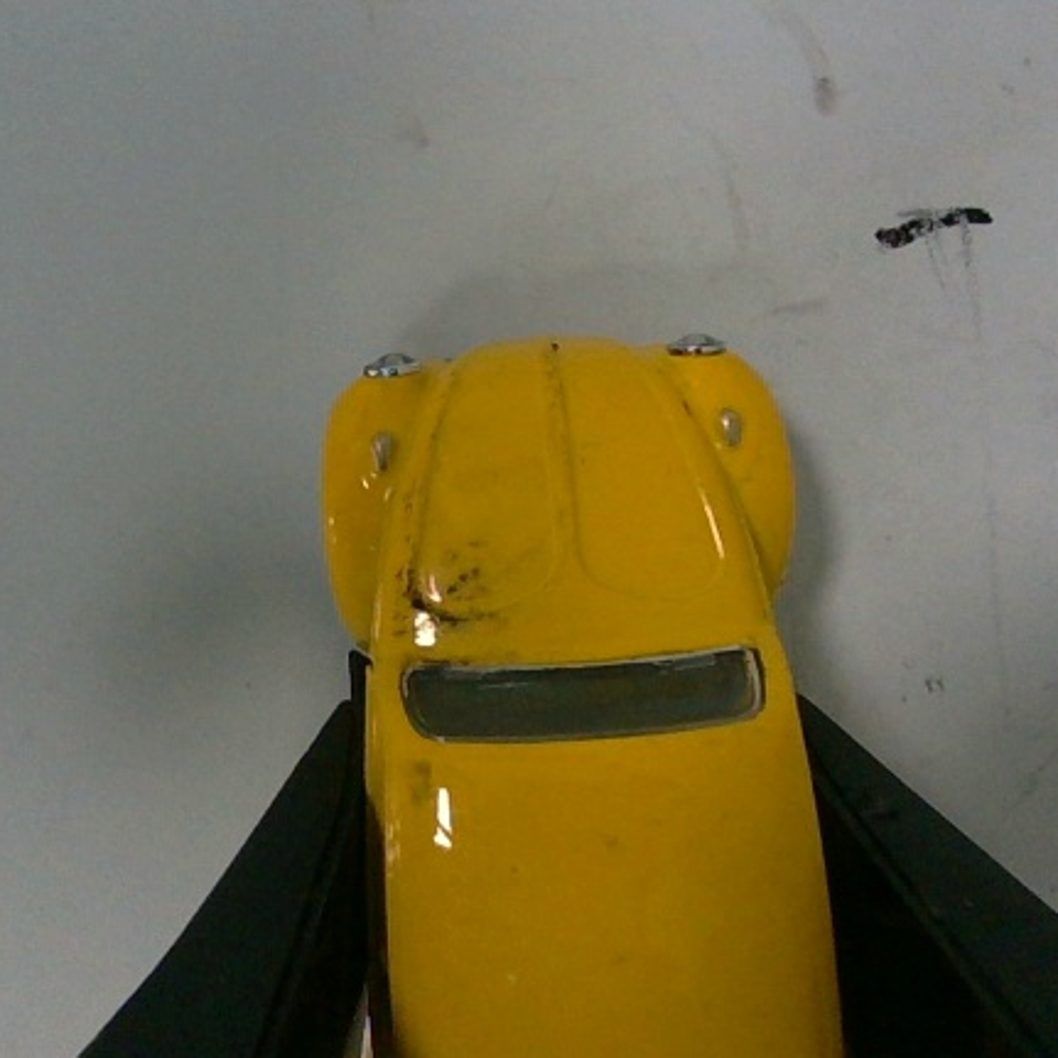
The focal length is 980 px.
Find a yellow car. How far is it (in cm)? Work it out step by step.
Pixel: (560, 511)
Edges: (366, 739), (794, 701)
Span in pixels = √((794 − 366)² + (739 − 701)²) = 430 px
Physical span ≈ 3.6 cm
Distance from the camera = focal length × physical span / span in pixels = 980 × 3.6 / 430 = 8.2 cm
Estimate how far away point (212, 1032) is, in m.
0.060
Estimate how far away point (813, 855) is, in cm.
7.7
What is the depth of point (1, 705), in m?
0.113
